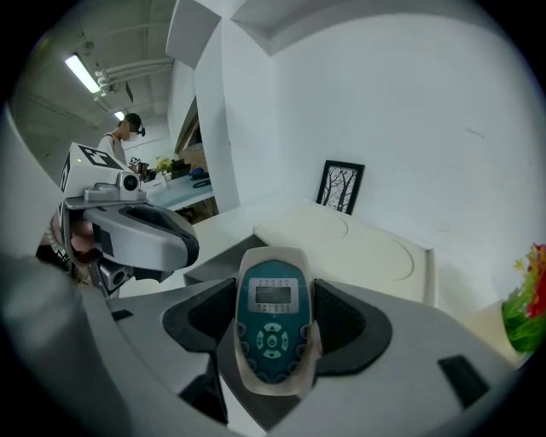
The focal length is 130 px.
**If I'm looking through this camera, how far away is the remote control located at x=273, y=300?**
Estimated at 90 millimeters.

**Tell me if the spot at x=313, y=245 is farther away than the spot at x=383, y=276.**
Yep.

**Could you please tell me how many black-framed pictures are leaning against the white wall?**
There is one black-framed picture.

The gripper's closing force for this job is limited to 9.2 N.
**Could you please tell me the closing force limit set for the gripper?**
9.2 N

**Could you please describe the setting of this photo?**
It is an indoor room with white walls and a white tabletop or counter.

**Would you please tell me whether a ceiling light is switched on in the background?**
Yes, it is.

